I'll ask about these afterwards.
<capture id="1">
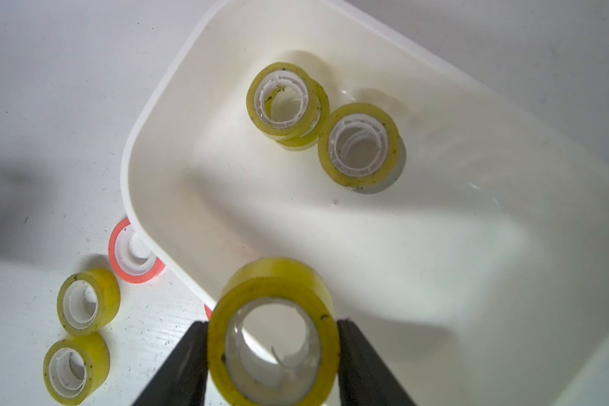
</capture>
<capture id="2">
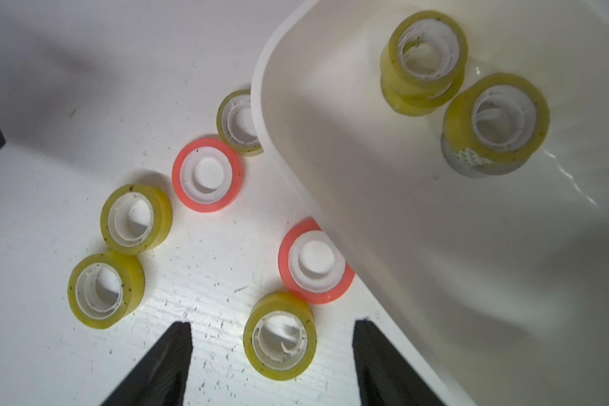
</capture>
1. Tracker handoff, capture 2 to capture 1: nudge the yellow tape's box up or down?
down
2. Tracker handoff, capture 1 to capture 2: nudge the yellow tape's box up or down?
up
